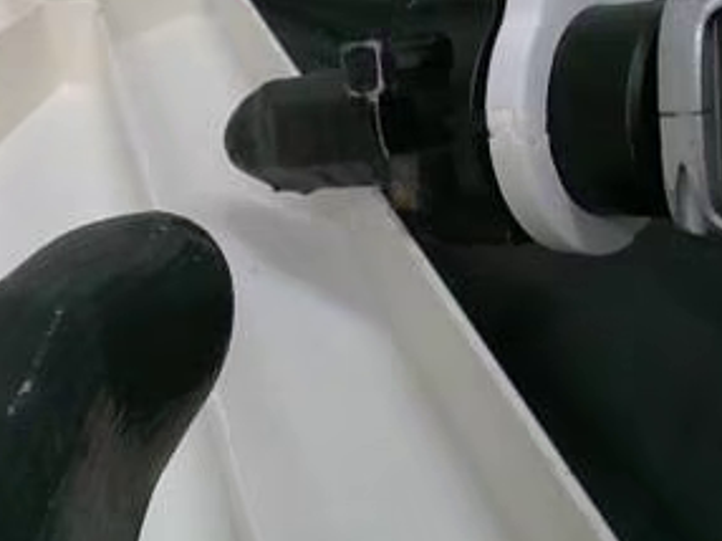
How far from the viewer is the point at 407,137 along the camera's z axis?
8.45 inches

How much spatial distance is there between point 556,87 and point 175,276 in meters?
0.125

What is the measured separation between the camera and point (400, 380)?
0.215m

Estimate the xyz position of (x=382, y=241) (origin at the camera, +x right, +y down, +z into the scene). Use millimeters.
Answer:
(5, -7, 227)

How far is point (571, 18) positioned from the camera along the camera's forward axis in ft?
0.659

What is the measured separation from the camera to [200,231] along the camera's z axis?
10.0cm

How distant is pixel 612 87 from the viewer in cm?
19.0

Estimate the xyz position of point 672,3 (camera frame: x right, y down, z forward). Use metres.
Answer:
(0.057, -0.049, 0.183)

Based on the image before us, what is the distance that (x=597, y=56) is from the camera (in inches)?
7.57

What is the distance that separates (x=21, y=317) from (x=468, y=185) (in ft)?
0.482

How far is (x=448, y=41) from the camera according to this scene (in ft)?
0.701

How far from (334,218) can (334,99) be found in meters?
0.039

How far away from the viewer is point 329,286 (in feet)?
0.794

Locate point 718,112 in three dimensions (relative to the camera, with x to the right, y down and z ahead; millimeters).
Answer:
(64, -28, 181)

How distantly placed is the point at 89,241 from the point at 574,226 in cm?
13.4

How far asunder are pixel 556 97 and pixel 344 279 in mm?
72

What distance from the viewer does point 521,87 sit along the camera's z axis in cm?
19.5

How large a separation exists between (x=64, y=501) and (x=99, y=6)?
0.318m
